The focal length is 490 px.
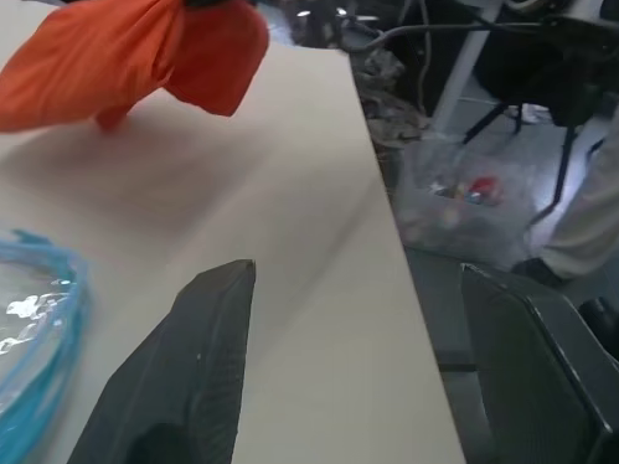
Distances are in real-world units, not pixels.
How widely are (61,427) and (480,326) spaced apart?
8.57 inches

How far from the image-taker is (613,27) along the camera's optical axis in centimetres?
35.7

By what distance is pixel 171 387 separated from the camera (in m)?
0.06

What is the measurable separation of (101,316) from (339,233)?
18.0cm

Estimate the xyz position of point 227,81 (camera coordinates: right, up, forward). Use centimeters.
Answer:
(-6.6, 12.1, 39.7)

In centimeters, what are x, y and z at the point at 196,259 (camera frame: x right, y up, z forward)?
(-7.7, -1.9, 33.5)

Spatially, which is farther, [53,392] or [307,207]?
[307,207]

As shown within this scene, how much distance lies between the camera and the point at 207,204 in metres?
0.38

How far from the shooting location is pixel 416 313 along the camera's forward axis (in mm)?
338

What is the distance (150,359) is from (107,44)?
32.5 cm

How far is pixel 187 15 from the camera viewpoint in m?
0.35

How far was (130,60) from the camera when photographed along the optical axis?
33.4 cm

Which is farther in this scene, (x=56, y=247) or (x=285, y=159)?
(x=285, y=159)

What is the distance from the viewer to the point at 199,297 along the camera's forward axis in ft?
0.26

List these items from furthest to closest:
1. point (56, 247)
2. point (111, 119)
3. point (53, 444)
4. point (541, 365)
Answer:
point (111, 119) → point (56, 247) → point (53, 444) → point (541, 365)

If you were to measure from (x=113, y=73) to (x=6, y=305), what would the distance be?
0.16 meters

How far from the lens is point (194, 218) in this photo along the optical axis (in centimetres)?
36.4

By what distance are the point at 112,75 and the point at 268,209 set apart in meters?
0.14

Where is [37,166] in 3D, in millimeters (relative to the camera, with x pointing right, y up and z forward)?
(-206, 49, 376)

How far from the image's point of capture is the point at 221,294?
0.253 ft

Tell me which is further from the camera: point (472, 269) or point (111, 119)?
point (111, 119)

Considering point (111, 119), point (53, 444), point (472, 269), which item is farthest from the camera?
point (111, 119)

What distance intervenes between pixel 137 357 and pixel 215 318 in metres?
0.01
